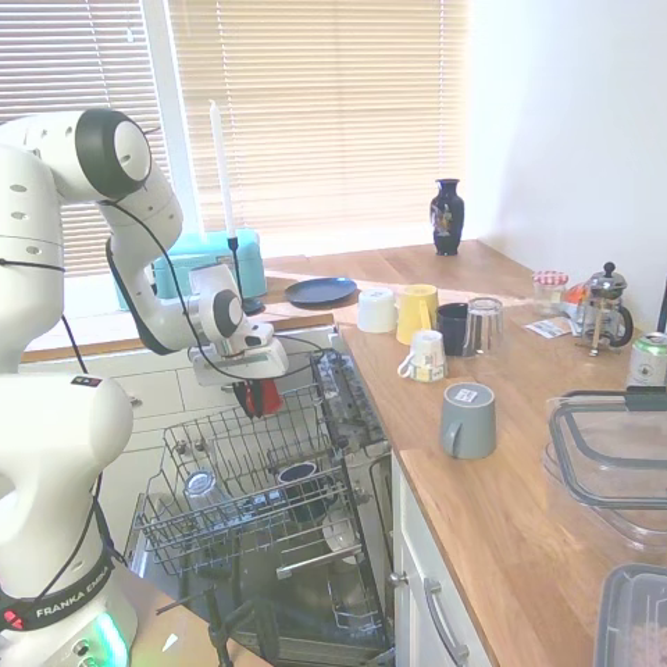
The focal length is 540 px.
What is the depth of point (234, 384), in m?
1.16
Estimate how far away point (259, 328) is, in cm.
110.7
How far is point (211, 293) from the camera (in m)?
0.98
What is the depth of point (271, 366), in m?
1.12
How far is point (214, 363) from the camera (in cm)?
113.5
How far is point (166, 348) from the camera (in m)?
0.97
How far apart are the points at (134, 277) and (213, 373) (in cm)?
32.8
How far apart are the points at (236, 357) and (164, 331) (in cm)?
19.7
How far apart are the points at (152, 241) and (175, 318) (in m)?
0.19
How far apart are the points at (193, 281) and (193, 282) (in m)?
0.003
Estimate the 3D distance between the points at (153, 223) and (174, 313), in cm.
22.1
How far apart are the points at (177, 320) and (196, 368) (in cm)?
21.0
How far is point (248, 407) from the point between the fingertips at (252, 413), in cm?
2.2
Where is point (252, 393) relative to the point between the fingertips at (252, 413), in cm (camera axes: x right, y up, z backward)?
0.6, 4.6, 3.0
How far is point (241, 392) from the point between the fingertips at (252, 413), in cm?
6.2
